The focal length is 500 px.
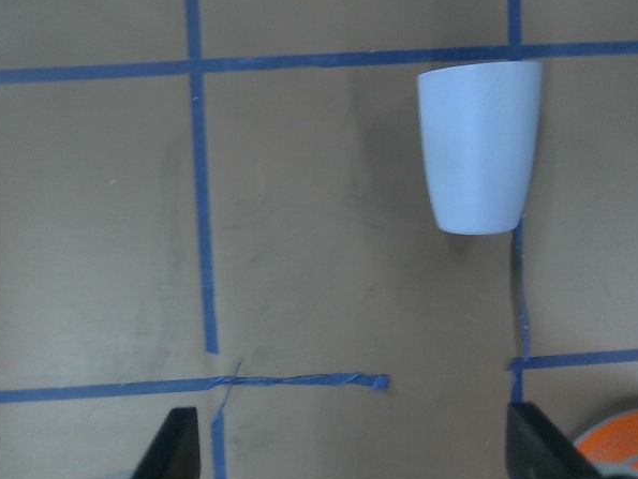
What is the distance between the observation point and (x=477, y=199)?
32.7cm

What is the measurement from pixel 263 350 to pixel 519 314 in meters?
0.201

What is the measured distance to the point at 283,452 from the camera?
0.393 meters

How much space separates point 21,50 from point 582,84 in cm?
41.2

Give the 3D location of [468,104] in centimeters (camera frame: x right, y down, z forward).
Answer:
(9.4, -8.5, 31.4)

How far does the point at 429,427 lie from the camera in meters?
0.397

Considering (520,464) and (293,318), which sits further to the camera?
(293,318)

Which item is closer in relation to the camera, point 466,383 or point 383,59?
point 383,59

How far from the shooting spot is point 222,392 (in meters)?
0.386

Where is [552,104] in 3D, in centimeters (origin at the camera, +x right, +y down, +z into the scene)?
(17.5, -10.1, 37.5)

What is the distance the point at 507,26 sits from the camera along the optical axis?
367 mm

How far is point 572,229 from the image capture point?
385mm

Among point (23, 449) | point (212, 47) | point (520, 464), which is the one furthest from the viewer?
point (23, 449)

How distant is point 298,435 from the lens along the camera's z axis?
393 mm

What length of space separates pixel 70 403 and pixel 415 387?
0.268 metres

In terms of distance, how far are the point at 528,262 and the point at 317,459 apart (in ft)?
0.741

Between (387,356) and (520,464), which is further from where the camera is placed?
(387,356)

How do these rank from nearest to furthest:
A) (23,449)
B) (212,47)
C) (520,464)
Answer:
1. (520,464)
2. (212,47)
3. (23,449)

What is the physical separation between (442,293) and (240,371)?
0.167 m

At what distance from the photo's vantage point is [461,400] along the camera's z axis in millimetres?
396

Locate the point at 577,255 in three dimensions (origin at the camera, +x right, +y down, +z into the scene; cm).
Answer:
(20.0, 1.2, 38.8)

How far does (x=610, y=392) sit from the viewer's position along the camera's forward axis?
1.311ft

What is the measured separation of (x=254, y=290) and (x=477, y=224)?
168 millimetres
